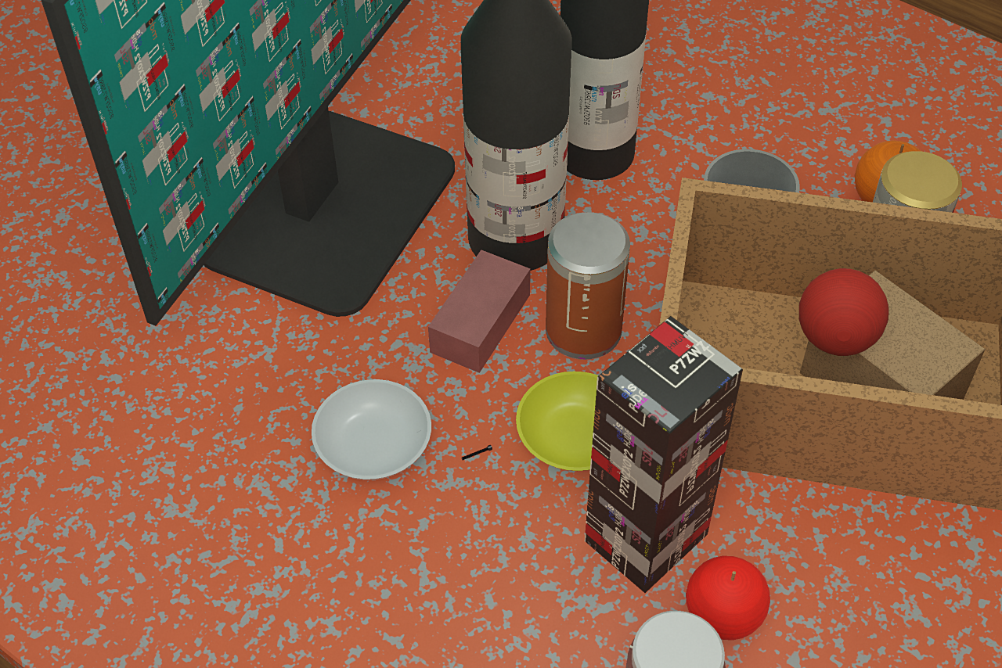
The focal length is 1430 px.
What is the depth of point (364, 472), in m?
1.150
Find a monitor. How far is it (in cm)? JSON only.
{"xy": [226, 130], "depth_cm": 109.4}
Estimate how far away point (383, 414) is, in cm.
118.8
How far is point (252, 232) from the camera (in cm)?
130.6
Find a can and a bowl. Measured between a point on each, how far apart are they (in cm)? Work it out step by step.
Can: pixel (586, 285), depth ≈ 114.3 cm
Bowl: pixel (371, 429), depth ≈ 118.0 cm
Difference across the image ≈ 21.1 cm
Depth difference = 118.0 − 114.3 = 3.7 cm
Total distance = √(difference across the image² + depth difference²) = √(21.1² + 3.7²) = 21.4 cm
